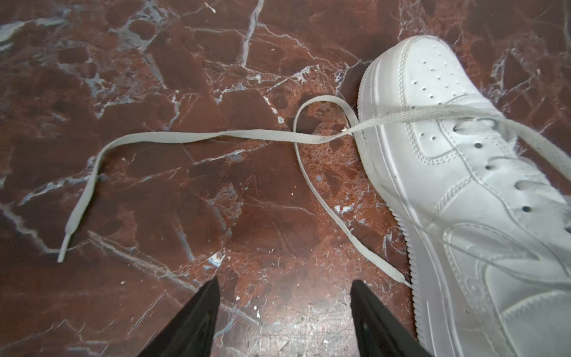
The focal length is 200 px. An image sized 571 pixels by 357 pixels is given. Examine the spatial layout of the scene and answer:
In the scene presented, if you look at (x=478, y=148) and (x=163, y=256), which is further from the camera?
(x=163, y=256)

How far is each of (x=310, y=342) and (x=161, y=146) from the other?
190 millimetres

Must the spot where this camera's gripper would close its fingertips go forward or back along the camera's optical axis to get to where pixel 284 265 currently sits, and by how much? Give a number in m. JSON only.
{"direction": "forward", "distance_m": 0.071}

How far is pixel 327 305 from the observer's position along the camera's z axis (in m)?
0.168

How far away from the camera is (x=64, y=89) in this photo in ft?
0.498

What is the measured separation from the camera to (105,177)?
15.0 centimetres

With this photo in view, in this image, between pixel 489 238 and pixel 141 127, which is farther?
pixel 141 127

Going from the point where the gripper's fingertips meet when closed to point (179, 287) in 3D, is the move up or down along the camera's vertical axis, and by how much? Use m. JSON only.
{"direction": "down", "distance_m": 0.026}

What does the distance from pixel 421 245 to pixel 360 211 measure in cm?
5.1

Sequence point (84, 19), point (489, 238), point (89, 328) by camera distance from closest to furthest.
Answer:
point (489, 238)
point (89, 328)
point (84, 19)

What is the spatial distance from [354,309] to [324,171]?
0.109 meters

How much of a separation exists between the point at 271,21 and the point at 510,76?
0.279m

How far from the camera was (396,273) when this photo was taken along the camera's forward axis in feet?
0.584

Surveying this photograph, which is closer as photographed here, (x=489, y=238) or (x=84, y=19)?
(x=489, y=238)

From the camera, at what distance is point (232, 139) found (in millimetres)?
170

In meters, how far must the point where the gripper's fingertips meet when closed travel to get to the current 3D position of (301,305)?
0.086

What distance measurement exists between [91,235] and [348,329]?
0.212m

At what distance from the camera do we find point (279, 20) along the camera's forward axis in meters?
0.189

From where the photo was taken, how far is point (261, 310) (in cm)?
15.9

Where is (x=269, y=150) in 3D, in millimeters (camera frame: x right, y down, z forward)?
(-13, -23, 174)

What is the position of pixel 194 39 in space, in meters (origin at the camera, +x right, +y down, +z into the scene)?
(-0.078, -0.112, 0.173)

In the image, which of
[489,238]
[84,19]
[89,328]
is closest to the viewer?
[489,238]

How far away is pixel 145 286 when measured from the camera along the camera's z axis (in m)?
0.147

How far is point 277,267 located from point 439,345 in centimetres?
13.5

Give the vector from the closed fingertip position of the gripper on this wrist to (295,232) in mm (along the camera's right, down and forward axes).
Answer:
(10, -8, 76)

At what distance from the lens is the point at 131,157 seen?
0.508 ft

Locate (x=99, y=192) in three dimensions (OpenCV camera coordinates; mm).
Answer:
(-137, 10, 149)
